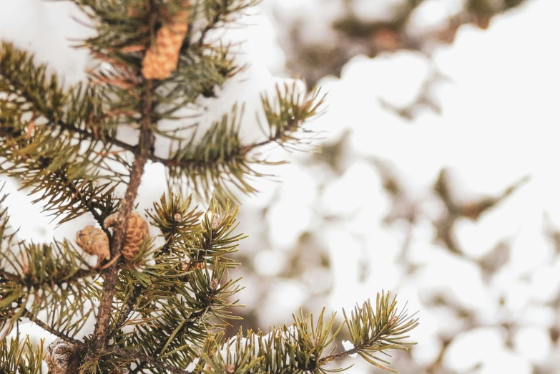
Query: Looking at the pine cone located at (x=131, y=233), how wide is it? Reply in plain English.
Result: Around 3.8 centimeters, I'd say.
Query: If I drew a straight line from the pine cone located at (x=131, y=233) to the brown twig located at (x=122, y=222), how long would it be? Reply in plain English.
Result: About 1.8 centimeters.
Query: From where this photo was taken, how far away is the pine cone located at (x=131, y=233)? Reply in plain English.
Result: The camera is 41.9 centimeters from the pine cone located at (x=131, y=233).
